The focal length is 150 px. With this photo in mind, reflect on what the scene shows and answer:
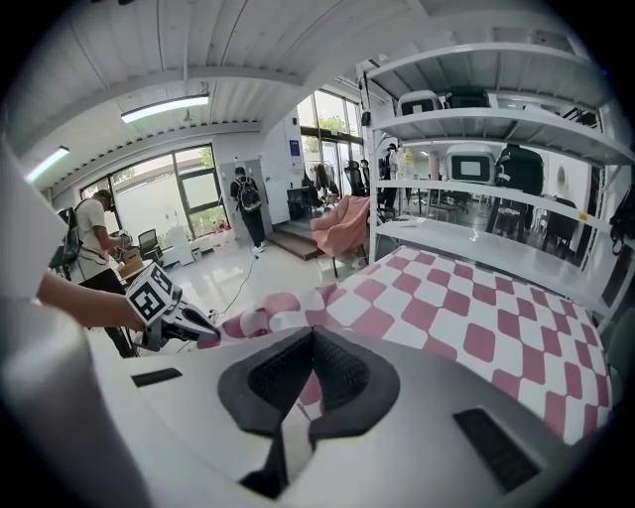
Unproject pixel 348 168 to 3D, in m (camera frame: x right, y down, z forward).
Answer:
(0.573, -1.510, 2.513)

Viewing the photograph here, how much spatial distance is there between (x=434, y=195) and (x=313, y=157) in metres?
3.57

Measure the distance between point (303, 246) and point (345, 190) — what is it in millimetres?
3680

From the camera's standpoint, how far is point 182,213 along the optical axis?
266.9cm

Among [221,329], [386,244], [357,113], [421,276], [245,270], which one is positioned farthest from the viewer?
[357,113]

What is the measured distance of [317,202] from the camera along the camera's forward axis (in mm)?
4377

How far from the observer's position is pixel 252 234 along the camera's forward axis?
270.4 centimetres

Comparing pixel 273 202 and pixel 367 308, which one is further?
pixel 273 202

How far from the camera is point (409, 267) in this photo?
1.438 ft

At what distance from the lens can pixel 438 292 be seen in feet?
1.04

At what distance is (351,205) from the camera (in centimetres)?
196.7

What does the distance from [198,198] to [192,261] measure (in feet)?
4.85

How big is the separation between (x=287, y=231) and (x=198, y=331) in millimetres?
2920

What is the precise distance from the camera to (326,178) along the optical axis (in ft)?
14.04

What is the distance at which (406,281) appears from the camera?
0.38 m

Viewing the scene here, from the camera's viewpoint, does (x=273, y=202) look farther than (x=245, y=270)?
Yes

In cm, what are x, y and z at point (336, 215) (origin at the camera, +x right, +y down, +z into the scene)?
(27.4, -49.3, 207.8)
